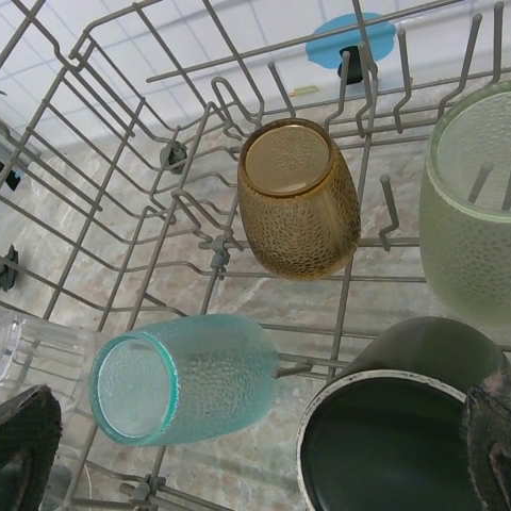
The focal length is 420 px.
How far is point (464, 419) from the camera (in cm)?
9.4
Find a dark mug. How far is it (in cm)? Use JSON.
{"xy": [381, 446], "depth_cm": 14.7}
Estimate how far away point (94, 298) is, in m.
0.44
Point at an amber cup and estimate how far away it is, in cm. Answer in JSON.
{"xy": [299, 207], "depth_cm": 20.3}
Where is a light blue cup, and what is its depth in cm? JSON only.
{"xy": [180, 380], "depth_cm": 19.4}
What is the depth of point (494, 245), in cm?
15.1
